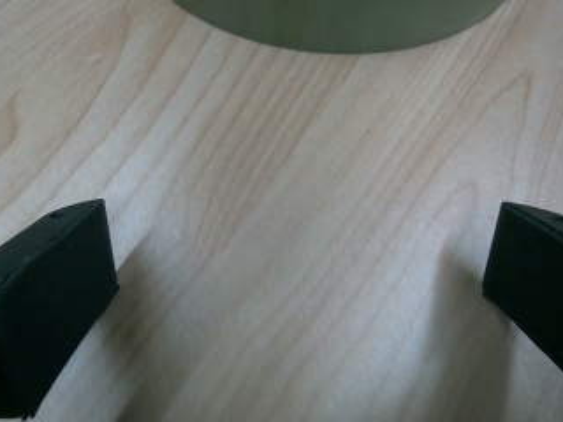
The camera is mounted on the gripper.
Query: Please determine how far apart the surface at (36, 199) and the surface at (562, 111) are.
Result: 0.158 m
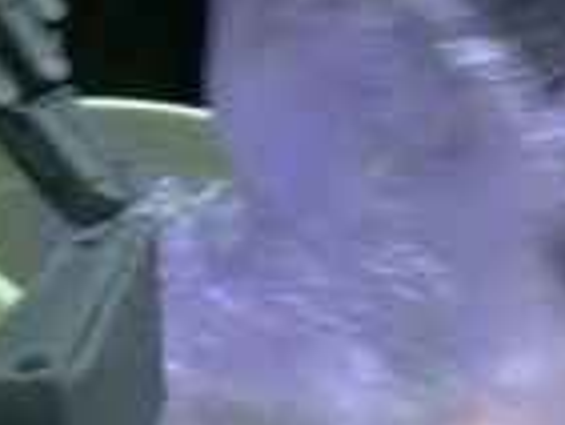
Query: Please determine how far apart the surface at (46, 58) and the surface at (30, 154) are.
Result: 0.031 m
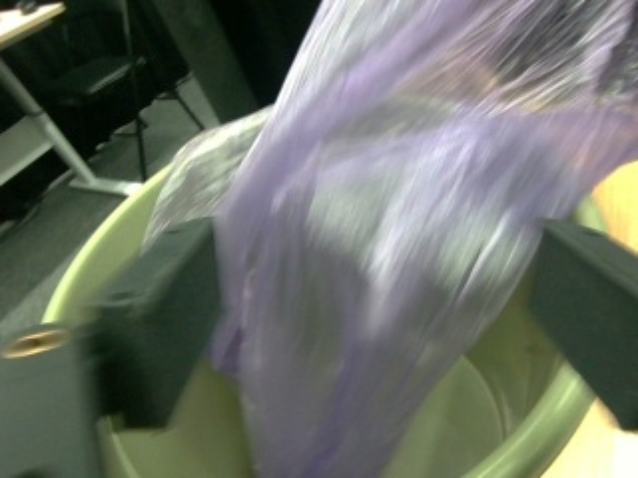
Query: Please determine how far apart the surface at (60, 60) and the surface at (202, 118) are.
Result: 0.658 m
